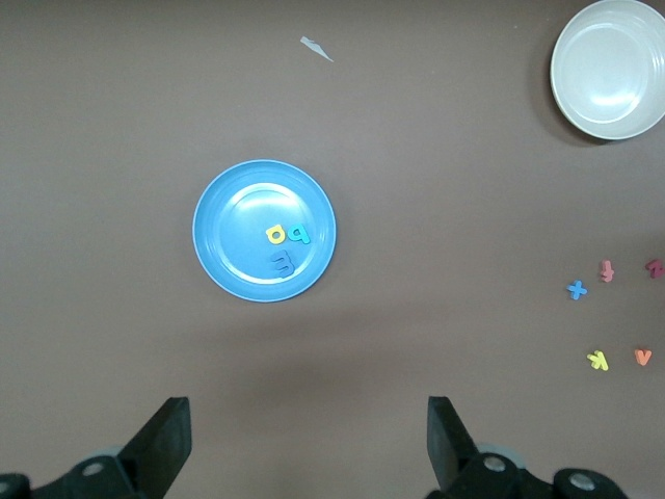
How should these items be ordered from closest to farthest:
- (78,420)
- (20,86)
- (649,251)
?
(20,86) → (78,420) → (649,251)

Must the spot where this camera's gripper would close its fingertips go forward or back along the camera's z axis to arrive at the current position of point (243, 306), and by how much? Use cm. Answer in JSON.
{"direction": "forward", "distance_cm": 42.3}

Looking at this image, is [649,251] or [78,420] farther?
[649,251]

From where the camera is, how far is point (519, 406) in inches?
24.71

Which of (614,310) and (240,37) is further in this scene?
(614,310)

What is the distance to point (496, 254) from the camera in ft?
1.998

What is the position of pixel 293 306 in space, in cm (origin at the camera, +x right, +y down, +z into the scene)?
(-6.2, 7.6, 59.3)

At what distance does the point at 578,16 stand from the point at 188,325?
28.12 inches

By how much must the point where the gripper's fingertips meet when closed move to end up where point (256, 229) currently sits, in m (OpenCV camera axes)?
(-0.103, -0.098, 0.409)

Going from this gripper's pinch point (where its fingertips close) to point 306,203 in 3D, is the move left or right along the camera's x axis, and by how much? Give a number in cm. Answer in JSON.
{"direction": "left", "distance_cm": 3.2}

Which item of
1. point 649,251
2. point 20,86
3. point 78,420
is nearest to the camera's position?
point 20,86

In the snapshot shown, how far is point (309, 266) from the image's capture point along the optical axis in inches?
22.75

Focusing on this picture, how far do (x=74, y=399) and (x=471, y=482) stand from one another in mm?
653

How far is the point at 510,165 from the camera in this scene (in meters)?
0.602

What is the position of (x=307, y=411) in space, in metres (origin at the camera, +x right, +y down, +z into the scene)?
(-0.043, 0.236, 0.604)

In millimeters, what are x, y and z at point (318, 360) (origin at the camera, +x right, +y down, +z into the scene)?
(-26, 158, 600)

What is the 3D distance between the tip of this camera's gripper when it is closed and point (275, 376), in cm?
45.6

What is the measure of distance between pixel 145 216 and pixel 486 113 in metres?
0.518

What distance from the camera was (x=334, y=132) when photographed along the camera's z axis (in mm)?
580

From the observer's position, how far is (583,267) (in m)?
0.620

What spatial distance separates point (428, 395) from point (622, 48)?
596 mm

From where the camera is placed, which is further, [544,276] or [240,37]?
[544,276]

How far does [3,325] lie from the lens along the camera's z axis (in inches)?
22.27

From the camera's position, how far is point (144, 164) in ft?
1.853

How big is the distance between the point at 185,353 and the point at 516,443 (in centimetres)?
53.1

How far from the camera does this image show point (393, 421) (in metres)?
0.615

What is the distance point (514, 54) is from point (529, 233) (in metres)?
0.266
